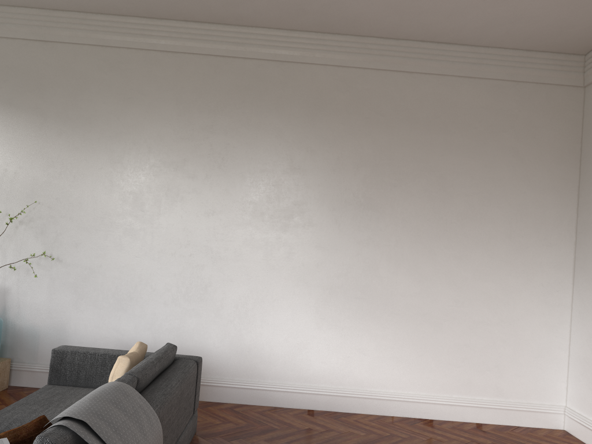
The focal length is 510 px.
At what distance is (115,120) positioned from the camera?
17.9 ft

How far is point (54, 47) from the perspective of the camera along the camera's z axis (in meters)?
5.49

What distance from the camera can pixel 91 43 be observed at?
5.48 metres

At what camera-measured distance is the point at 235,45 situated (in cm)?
548

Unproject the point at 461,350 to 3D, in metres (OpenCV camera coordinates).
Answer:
(1.75, 1.24, 5.41)

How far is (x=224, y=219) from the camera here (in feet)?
17.8

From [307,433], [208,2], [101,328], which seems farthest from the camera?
[101,328]

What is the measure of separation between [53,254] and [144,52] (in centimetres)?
236

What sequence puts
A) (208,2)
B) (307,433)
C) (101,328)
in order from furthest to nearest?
1. (101,328)
2. (208,2)
3. (307,433)

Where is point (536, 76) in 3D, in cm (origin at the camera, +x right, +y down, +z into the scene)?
(258, -169, 552)

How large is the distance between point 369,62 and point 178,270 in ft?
9.87

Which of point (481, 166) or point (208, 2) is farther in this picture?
point (481, 166)

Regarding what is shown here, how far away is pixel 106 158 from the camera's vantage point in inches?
215

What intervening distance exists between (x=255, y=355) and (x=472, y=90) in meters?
3.66

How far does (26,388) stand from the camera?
207 inches

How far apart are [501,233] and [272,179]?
251cm

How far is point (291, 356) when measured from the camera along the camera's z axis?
539 cm

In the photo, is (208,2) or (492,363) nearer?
(208,2)

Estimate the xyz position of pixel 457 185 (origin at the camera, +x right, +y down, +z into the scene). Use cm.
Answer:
(173, -51, 548)

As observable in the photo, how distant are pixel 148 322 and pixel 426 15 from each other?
4.17m

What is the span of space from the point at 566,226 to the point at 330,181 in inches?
101

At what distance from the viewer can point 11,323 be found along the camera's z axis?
537 centimetres

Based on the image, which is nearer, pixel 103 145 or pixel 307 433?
pixel 307 433
